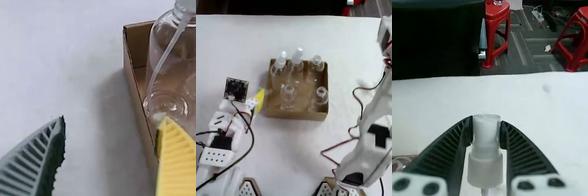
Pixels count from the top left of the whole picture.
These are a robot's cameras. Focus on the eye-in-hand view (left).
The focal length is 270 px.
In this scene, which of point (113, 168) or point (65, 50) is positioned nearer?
point (113, 168)

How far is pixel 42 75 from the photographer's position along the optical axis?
269 millimetres

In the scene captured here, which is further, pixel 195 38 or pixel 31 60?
pixel 31 60

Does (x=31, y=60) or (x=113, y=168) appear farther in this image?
(x=31, y=60)

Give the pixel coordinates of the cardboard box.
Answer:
(135, 72)

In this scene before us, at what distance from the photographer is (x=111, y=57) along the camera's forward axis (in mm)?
279

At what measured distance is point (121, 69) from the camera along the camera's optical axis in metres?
0.268

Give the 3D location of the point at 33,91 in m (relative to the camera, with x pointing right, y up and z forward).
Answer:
(-0.062, 0.007, 0.258)

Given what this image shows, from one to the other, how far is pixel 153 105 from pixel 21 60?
0.146m

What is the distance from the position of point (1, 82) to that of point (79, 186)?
13.2 centimetres

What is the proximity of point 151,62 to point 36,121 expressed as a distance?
0.363 feet

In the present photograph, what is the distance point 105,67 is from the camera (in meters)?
0.271

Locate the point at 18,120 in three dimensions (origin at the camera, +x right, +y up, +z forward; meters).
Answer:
(-0.071, -0.020, 0.239)

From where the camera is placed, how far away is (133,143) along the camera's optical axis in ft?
0.723

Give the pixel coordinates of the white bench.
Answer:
(12, 45)

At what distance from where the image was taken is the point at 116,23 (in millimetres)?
311

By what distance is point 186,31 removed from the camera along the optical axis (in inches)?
6.76

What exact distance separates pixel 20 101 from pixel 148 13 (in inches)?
7.05

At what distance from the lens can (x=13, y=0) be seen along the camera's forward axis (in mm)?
353
